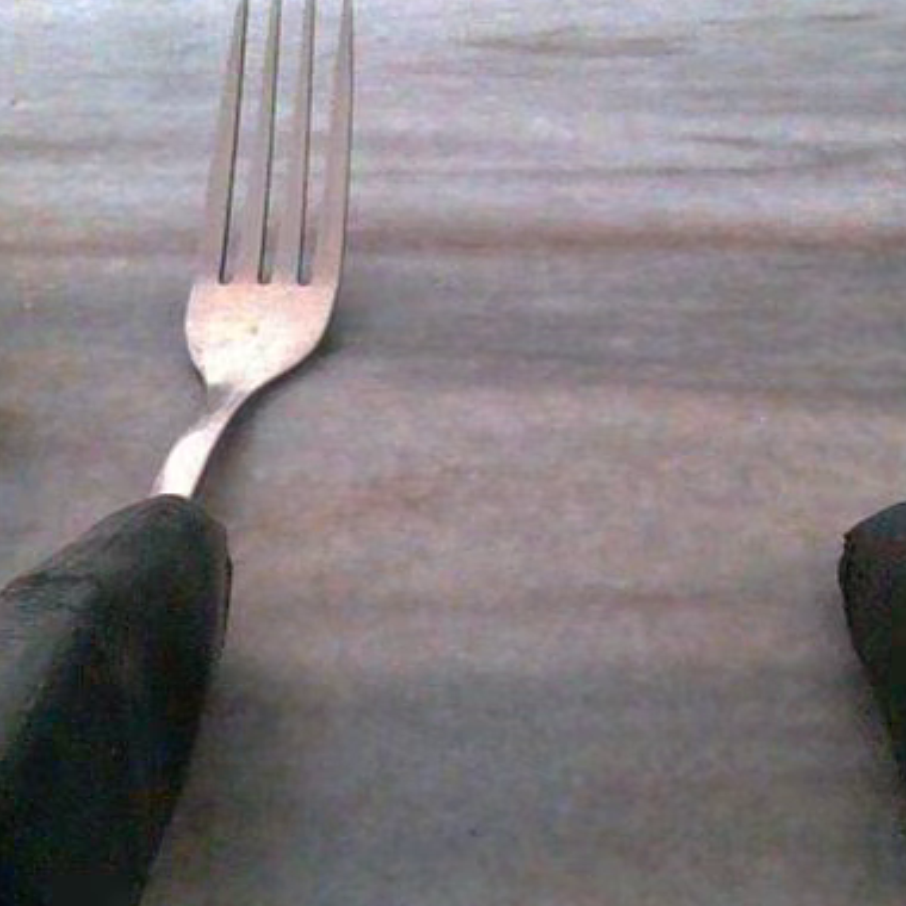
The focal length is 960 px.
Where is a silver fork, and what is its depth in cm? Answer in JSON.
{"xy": [258, 313], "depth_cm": 13.5}
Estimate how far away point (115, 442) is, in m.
0.122
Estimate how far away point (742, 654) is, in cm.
9.7
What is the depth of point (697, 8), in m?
0.200
